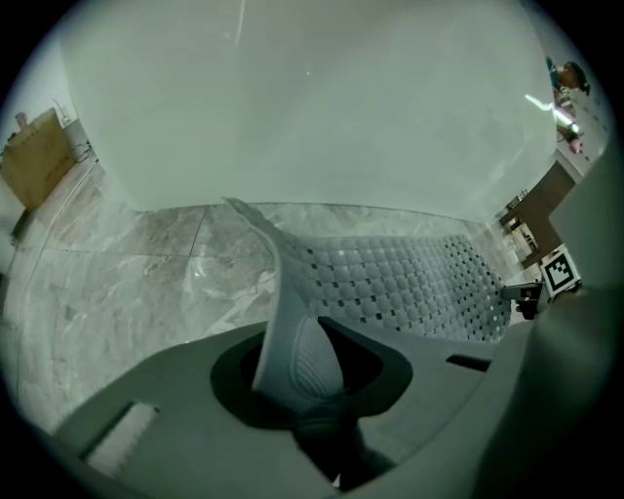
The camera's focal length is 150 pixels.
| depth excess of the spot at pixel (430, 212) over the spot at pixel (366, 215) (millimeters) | 73 |
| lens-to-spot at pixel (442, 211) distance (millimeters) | 370 |
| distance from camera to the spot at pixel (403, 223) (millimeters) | 309 |
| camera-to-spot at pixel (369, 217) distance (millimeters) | 292 |
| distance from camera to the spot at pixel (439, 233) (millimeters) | 327 |
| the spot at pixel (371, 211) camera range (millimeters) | 306 |
